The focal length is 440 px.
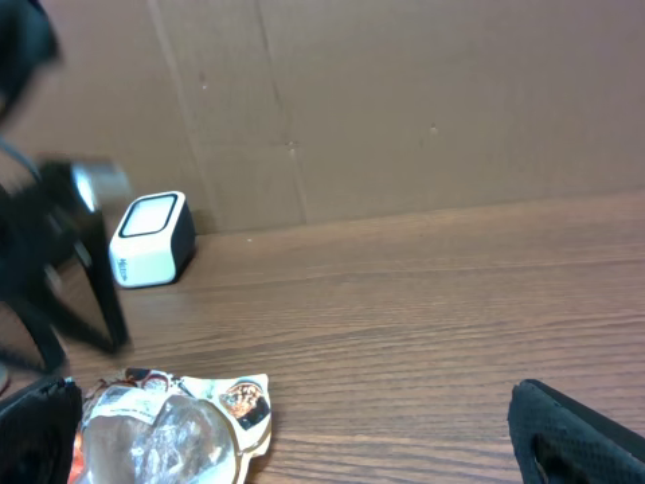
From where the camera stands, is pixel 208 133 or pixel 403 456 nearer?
pixel 403 456

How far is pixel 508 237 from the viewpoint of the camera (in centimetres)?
50.9

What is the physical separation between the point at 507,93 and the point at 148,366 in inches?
19.99

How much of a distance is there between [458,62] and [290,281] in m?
0.33

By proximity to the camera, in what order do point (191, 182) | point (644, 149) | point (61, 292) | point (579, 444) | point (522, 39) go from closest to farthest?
point (579, 444)
point (61, 292)
point (522, 39)
point (644, 149)
point (191, 182)

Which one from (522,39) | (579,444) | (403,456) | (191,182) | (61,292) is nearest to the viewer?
(579,444)

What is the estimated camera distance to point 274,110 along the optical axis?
59.0cm

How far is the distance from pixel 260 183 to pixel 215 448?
1.387ft

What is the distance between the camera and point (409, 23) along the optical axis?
20.34 inches

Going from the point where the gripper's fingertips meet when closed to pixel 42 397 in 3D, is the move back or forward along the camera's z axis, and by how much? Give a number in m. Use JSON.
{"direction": "back", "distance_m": 0.017}

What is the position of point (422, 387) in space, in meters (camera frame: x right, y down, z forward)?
(0.075, 0.110, 0.332)

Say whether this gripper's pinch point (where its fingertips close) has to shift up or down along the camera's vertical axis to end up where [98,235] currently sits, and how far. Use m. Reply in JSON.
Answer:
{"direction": "up", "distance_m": 0.038}

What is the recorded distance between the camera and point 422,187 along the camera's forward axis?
0.60 meters

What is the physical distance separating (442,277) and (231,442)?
0.884 ft

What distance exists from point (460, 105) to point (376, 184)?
5.77 inches

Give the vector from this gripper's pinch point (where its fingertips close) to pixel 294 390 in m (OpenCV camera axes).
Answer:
(-0.018, 0.085, 0.256)

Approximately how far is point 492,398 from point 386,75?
0.40 m

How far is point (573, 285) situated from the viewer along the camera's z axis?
0.41m

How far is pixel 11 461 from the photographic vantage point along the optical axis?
0.07 m

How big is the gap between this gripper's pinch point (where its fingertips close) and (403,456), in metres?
0.22

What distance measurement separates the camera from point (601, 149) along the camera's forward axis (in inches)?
21.55

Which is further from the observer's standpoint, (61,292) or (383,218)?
(383,218)

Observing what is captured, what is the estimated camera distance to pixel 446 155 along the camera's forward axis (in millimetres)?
580

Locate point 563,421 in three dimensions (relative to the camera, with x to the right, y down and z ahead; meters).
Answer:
(0.043, 0.032, 0.080)

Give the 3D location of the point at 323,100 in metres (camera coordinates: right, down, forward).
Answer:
(0.000, -0.187, 0.573)

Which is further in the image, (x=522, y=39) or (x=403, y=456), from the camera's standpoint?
(x=522, y=39)

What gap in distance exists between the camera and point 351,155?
1.971ft
